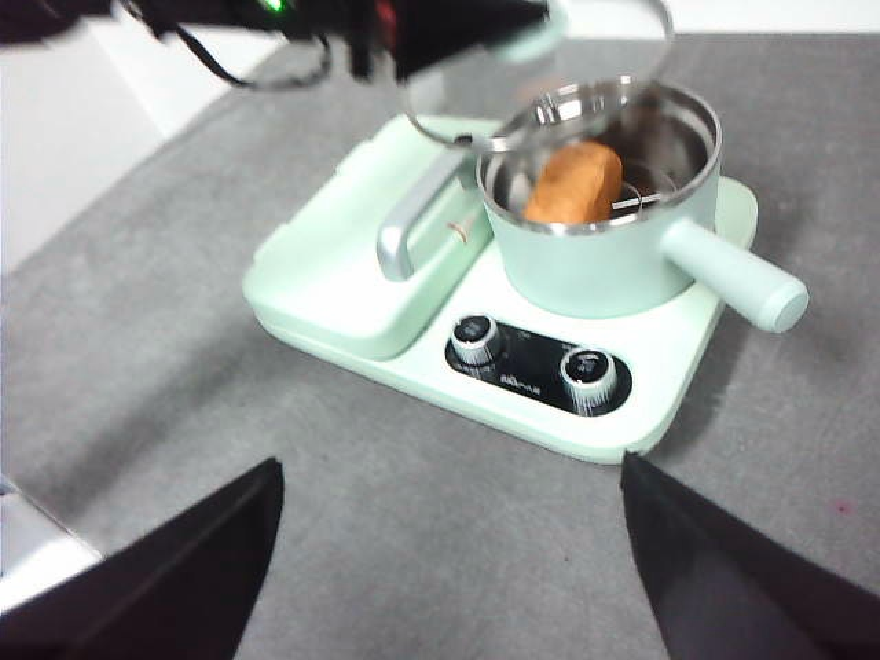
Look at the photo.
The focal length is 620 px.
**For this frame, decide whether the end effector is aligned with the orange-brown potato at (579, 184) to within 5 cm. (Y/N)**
N

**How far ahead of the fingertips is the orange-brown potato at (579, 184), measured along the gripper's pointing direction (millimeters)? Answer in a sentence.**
Looking down the gripper's axis, the fingertips are behind the orange-brown potato at (579, 184) by 297 mm.

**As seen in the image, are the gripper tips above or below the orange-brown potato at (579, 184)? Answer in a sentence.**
In the image, the gripper tips are below the orange-brown potato at (579, 184).

